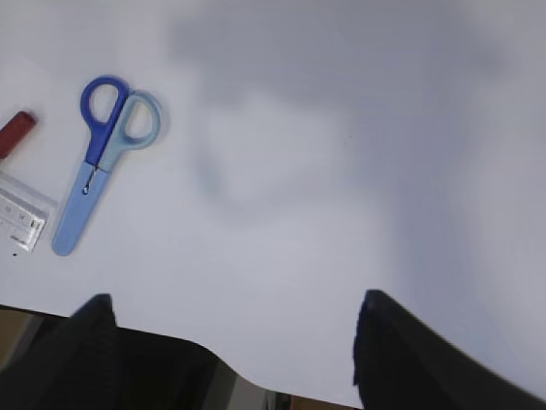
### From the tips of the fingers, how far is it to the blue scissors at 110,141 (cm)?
Estimated at 20.2 cm.

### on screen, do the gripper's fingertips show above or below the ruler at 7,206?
The gripper's fingertips appear below the ruler at 7,206 in the 2D image.

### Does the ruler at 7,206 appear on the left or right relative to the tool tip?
Pretty sure it's left.

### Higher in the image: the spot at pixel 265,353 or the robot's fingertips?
The robot's fingertips are higher in the image.

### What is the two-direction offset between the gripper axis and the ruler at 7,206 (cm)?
Move the gripper 14.8 cm left and 6.0 cm down.

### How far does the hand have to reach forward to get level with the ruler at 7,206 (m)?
About 0.195 m, forward only.

